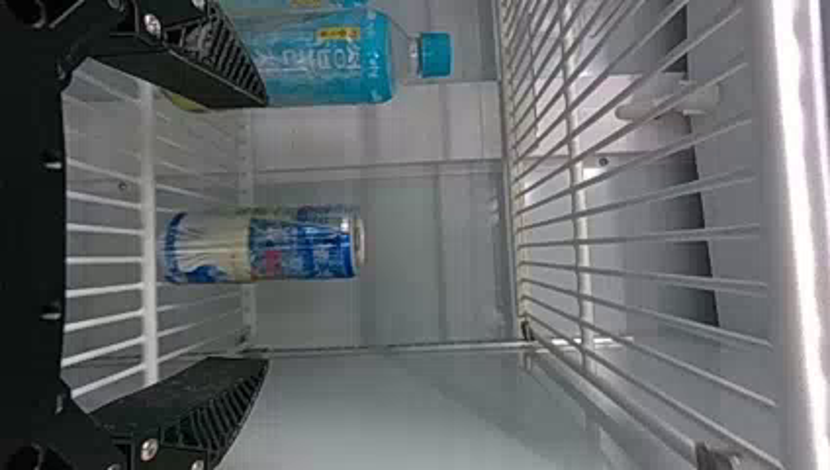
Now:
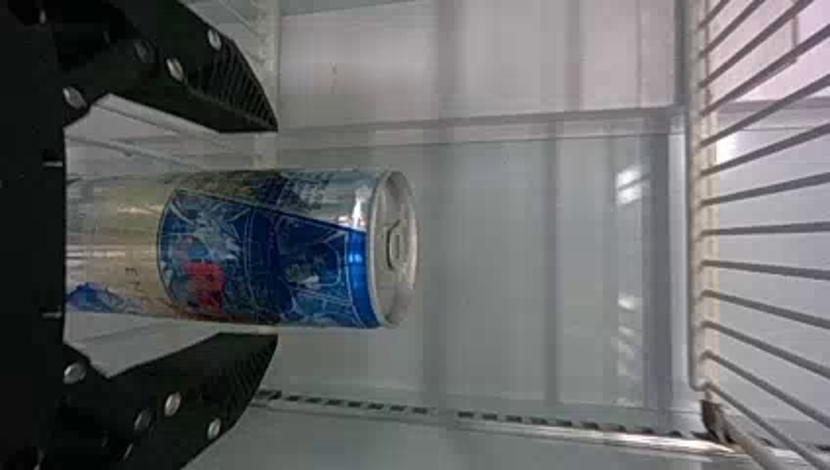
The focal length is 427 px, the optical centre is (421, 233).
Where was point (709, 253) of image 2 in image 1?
[522, 240]
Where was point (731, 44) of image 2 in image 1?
[525, 124]
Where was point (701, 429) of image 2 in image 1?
[521, 337]
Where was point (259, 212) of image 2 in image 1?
[298, 226]
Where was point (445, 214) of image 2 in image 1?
[372, 224]
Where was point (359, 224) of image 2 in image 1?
[345, 230]
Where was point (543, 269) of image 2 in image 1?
[434, 255]
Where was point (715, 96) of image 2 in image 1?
[519, 153]
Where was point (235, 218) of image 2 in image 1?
[287, 229]
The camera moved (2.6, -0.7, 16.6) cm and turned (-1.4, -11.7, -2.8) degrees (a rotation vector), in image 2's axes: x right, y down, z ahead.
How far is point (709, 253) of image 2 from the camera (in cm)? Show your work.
Same point in image 1: (522, 240)
Lens distortion: small
Corrected for the turn = (522, 240) rotated by (1.4, 11.7, 2.8) degrees = (620, 237)
Parallax in x = 620 - 709 = -89 px
Pixels from centre = 620 - 421 = 199 px
Depth = (focal length · move right - pixels from centre · move ahead) / parallax = (427 · 2.6 - 199 · 16.6) / (-89) = (1110.2 - 3303.4) / (-89) = -2193.2 / (-89) = 24.6 cm
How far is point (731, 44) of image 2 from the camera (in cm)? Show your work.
Same point in image 1: (525, 124)
Lens distortion: small
Corrected for the turn = (525, 124) rotated by (1.4, 11.7, 2.8) degrees = (631, 112)
Parallax in x = 631 - 731 = -100 px
Pixels from centre = 631 - 421 = 210 px
Depth = (focal length · move right - pixels from centre · move ahead) / parallax = (427 · 2.6 - 210 · 16.6) / (-100) = (1110.2 - 3486) / (-100) = -2375.8 / (-100) = 23.8 cm
